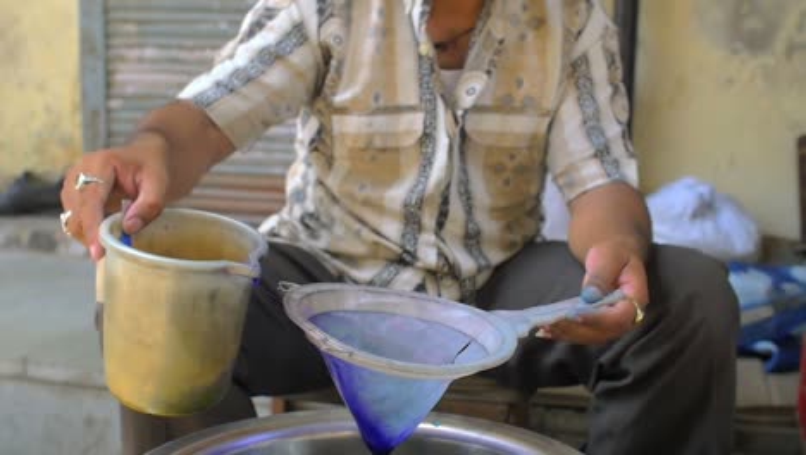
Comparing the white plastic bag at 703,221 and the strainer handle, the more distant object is the white plastic bag.
